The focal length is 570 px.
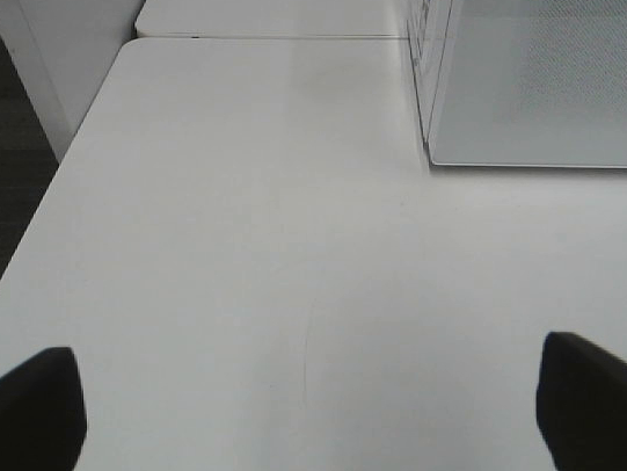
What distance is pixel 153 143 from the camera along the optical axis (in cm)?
56.4

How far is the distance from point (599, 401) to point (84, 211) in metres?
0.475

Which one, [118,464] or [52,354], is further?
[118,464]

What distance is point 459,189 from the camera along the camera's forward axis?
51.8 centimetres

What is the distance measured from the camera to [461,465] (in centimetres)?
35.4

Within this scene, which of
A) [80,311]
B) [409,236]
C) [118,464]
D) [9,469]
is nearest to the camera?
[9,469]

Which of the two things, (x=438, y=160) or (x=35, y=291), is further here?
(x=438, y=160)

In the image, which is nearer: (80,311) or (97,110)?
(80,311)

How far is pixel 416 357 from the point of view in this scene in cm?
40.4

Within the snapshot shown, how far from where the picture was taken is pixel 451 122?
49.0cm

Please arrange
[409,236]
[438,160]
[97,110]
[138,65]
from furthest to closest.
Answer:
[138,65]
[97,110]
[438,160]
[409,236]

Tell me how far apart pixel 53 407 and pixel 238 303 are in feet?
1.079

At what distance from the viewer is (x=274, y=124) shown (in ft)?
1.911

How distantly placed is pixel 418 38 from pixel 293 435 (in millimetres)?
411

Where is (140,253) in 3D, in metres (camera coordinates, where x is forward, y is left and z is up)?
(0.469, 0.142, -0.015)

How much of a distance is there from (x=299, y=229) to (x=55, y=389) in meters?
0.382

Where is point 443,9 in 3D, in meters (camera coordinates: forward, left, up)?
(0.454, -0.103, 0.178)

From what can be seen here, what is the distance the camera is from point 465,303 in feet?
1.428

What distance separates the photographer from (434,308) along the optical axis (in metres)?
0.433

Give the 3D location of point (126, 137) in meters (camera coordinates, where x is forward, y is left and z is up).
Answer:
(0.569, 0.187, 0.098)

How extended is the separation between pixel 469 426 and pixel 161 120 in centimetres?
41.3

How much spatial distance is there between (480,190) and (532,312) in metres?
0.131

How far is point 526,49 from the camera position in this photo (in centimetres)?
43.7
